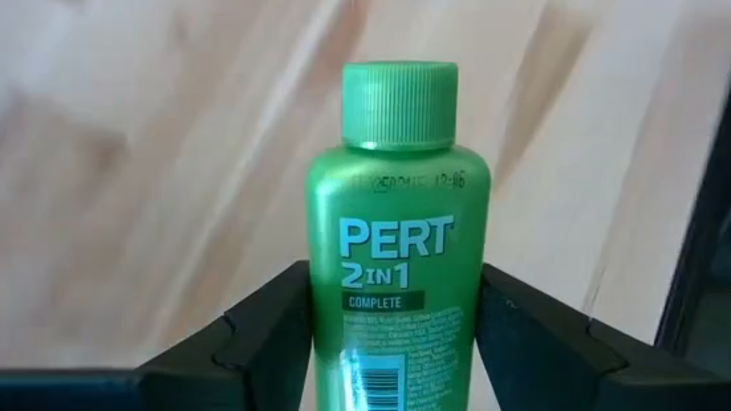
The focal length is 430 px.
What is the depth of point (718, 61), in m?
0.273
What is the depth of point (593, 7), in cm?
24.1
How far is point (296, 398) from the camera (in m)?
0.085
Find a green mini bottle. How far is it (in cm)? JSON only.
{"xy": [389, 285], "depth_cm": 8.2}
